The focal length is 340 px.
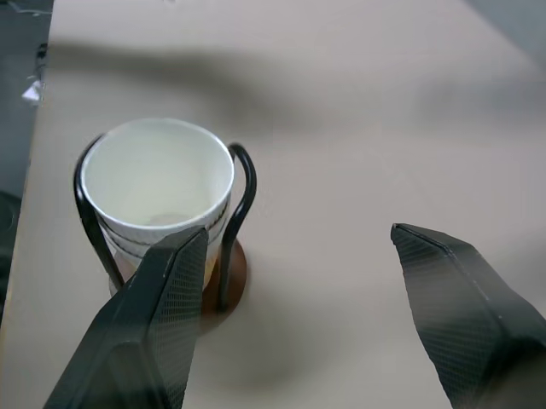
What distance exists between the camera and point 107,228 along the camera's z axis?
0.146 metres

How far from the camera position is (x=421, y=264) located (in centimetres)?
8.5

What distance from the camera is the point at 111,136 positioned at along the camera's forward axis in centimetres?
15.7

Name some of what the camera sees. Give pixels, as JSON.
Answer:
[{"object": "top cup", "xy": [159, 174]}]

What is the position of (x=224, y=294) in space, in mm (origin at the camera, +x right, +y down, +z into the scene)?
(-32, 66, 244)

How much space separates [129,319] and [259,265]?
8.60 inches

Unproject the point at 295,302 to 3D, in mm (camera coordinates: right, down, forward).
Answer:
(21, 77, 262)

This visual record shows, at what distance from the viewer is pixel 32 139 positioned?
1.060 feet

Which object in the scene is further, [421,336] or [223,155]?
[223,155]

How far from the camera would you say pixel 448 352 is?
7.2 centimetres

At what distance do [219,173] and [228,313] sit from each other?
0.121 m

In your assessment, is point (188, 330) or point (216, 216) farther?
point (216, 216)

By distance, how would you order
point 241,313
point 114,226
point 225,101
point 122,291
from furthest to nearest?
1. point 225,101
2. point 241,313
3. point 114,226
4. point 122,291

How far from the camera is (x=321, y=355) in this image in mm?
239

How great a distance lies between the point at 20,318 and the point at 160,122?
0.184m

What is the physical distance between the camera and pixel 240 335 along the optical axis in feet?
0.794

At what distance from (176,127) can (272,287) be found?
151 millimetres

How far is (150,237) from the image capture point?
141 millimetres
